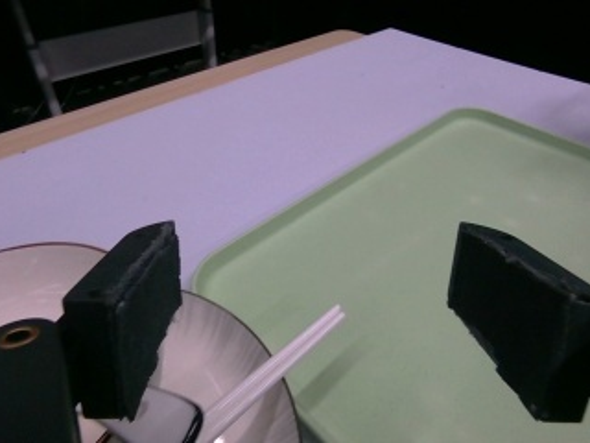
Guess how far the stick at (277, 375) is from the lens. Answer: About 181 mm from the camera.
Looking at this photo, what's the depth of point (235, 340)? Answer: 205 mm from the camera.
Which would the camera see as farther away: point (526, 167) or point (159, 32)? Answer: That would be point (159, 32).
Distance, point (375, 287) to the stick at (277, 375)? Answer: The distance is about 107 mm.
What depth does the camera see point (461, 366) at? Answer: Depth: 225 mm.
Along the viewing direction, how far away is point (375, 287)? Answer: Around 265 mm.
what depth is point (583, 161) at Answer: The camera is 391 mm from point (583, 161).
